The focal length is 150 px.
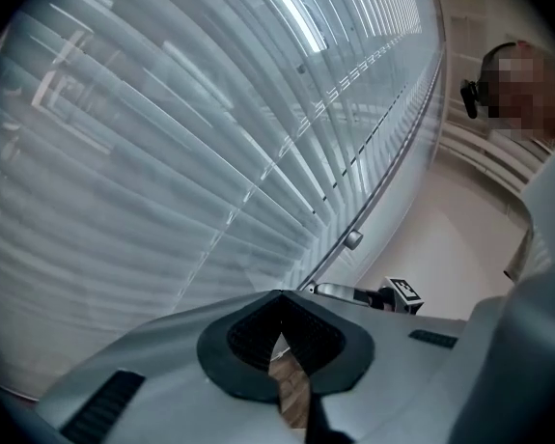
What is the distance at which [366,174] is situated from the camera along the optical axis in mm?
211

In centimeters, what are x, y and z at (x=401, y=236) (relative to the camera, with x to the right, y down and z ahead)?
(117.7, 14.8, 113.8)

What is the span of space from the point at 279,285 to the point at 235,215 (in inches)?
6.34

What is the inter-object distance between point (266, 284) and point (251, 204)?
13.8 centimetres

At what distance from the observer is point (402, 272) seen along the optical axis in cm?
108.4

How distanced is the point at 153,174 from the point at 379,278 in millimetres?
1614

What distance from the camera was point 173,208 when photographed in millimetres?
85

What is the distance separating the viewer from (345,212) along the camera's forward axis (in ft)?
0.722

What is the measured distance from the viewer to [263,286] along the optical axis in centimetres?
20.6

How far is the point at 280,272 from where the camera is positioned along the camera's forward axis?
211mm

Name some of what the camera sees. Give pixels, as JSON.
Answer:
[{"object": "blinds", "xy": [164, 147]}]

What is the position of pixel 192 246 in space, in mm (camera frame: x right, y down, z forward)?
(-67, 20, 105)

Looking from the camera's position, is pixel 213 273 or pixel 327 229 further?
pixel 327 229

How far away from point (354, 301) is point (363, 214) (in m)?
0.134

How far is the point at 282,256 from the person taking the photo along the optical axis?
0.633 feet

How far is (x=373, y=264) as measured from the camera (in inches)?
47.64

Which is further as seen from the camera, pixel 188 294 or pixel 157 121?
pixel 188 294

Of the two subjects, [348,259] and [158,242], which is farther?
[348,259]
